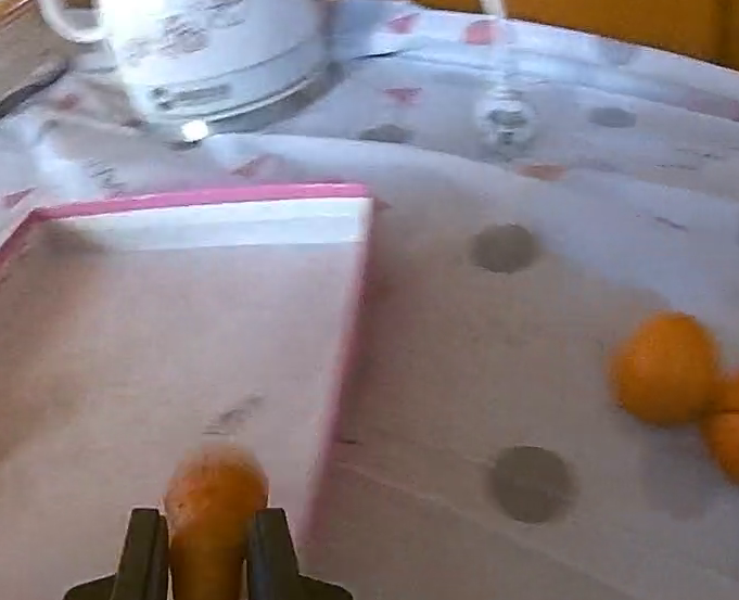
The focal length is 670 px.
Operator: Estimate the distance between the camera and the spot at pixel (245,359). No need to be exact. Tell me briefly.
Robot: About 26 centimeters.
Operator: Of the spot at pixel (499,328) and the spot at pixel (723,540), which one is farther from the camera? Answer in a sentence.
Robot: The spot at pixel (499,328) is the more distant one.
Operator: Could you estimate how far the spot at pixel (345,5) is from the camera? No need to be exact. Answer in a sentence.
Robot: It's about 48 centimeters away.
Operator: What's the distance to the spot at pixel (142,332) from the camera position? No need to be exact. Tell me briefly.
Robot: 27 centimeters, roughly.
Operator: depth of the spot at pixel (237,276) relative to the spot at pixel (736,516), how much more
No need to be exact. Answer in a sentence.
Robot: It's 10 centimeters farther away.
